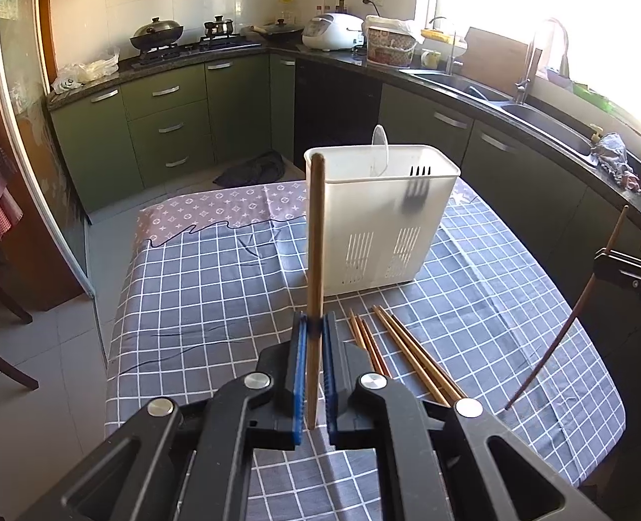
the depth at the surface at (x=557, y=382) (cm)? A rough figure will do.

27 cm

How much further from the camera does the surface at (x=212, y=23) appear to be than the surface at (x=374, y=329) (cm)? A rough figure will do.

101 cm

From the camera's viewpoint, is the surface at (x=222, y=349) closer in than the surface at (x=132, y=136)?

Yes

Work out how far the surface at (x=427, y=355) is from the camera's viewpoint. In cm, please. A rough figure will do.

30 cm

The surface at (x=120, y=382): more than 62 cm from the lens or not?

No

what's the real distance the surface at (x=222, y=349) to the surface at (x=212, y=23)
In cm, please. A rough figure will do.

190 cm

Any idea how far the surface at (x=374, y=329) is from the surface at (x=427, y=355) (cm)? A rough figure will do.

7 cm

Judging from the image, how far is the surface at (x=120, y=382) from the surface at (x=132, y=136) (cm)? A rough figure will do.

154 cm

